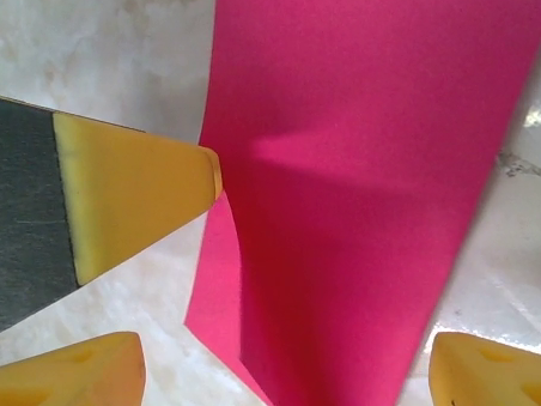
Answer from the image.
Input: How far from the camera would you say point (497, 67) is?
1. 8 inches
2. 4 inches
Output: 2.
Input: How much greater is the camera distance to point (58, 7) than to point (444, 110)?
1. 2 inches
2. 5 inches
Output: 2.
Input: does the camera sit more than 3 inches from point (484, 277)
1. No
2. Yes
Output: 2.
Input: Distance of point (357, 13) from the lens?
1. 13 inches
2. 3 inches
3. 8 inches
4. 5 inches
Output: 4.
Input: how far between point (58, 7) and point (411, 30)
1. 12 inches
2. 8 inches
Output: 2.
Input: Find the distance between point (411, 30) and the camera.
1. 5 inches
2. 3 inches
3. 7 inches
Output: 1.
Input: How far into the scene is point (420, 252), counting from the camera?
1. 5 inches
2. 3 inches
3. 8 inches
Output: 1.
Input: how far between point (497, 67) and point (420, 252)
1. 2 inches
2. 1 inch
Output: 1.
